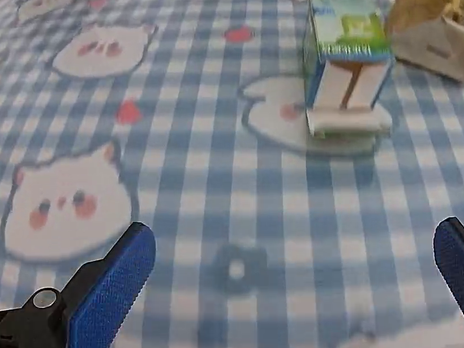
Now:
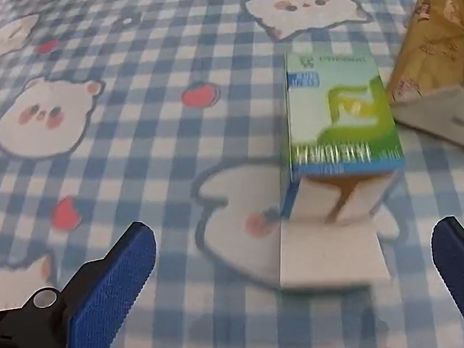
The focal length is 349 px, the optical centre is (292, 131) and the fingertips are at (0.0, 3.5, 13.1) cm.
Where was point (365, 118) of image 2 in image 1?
[367, 32]
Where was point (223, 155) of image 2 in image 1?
[261, 70]
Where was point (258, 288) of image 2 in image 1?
[291, 154]
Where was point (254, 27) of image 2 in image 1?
out of view
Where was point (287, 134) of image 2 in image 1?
[314, 41]
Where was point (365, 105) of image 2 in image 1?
[366, 26]
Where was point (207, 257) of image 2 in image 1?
[252, 133]
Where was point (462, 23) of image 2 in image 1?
out of view
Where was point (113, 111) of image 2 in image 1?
[166, 45]
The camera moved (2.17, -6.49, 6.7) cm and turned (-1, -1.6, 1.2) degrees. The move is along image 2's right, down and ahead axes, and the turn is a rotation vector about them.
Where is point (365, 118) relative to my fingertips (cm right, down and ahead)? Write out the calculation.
Same point in image 1: (367, 32)
Lens distortion: small
Without the rotation = (367, 32) rotated by (1, 1.6, -1.2) degrees = (375, 23)
Parallax in y = 23 - 118 = -95 px
Pixels from centre = 23 - 131 = -108 px
Depth = (focal length * move down - pixels from centre * move ahead) / parallax = (349 * (-6.49) - (-108) * 6.7) / (-95) = (-2265.01 - (-723.6)) / (-95) = -1541.41 / (-95) = 16.2 cm
Right of the camera = (x - centre x) * depth / focal length = (365 - 292) * 16.2 / 349 = 3.4 cm
Down from the camera = (y - centre y) * depth / focal length = (118 - 131) * 16.2 / 349 = -0.6 cm
Offset = (right, down, depth) - fingertips = (3.4, -0.6, 16.2) - (0.0, 3.5, 13.1) = (3.4, -4.1, 3.1) cm
Between the fingers? no
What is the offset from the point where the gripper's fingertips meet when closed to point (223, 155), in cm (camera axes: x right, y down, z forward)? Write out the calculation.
Same point in image 1: (261, 70)
Lens distortion: small
Without the rotation = (261, 70) rotated by (1, 1.6, -1.2) degrees = (269, 64)
Parallax in y = 64 - 155 = -91 px
Pixels from centre = 64 - 131 = -67 px
Depth = (focal length * move down - pixels from centre * move ahead) / parallax = (349 * (-6.49) - (-67) * 6.7) / (-91) = (-2265.01 - (-448.9)) / (-91) = -1816.11 / (-91) = 20.0 cm
Right of the camera = (x - centre x) * depth / focal length = (223 - 292) * 20.0 / 349 = -4.0 cm
Down from the camera = (y - centre y) * depth / focal length = (155 - 131) * 20.0 / 349 = 1.4 cm
Offset = (right, down, depth) - fingertips = (-4.0, 1.4, 20.0) - (0.0, 3.5, 13.1) = (-4.0, -2.1, 6.9) cm
Between the fingers? no
